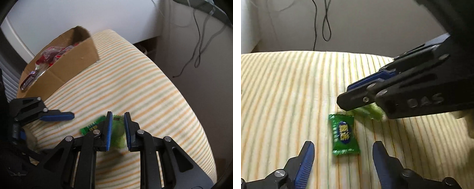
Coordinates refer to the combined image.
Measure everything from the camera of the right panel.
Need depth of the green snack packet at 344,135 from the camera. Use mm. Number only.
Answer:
134
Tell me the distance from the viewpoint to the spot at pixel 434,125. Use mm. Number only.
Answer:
169
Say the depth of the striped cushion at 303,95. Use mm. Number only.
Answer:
164
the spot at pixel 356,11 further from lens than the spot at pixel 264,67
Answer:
Yes.
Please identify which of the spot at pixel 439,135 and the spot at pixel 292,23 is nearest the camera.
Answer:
spot at pixel 439,135
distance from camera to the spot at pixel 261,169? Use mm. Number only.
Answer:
99
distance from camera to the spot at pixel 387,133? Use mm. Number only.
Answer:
151
